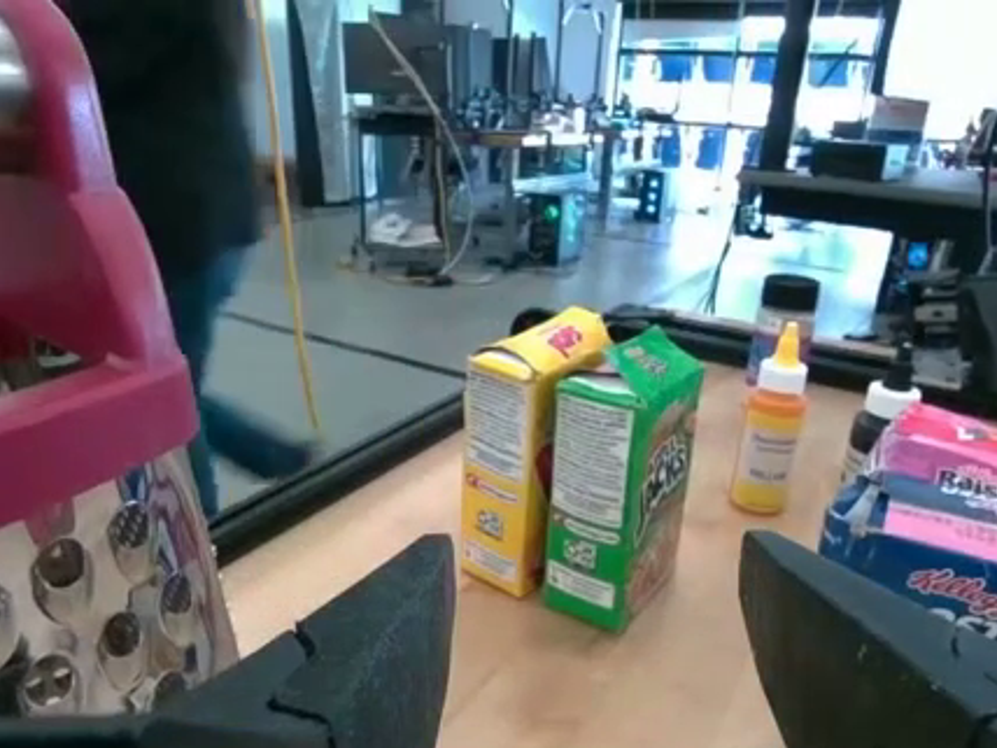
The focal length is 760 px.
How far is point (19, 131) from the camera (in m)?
0.115
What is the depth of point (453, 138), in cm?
507.4
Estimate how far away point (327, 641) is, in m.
0.072
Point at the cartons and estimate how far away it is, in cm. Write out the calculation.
Pixel: (588, 476)
Edge pixels: (599, 627), (635, 338)
Size in the image = √((635 - 599)² + (627 - 338)²) = 291 px
True size ≈ 13.6 cm
Distance from the camera = focal length · true size / size in the image = 760 · 13.6 / 291 = 35.5 cm
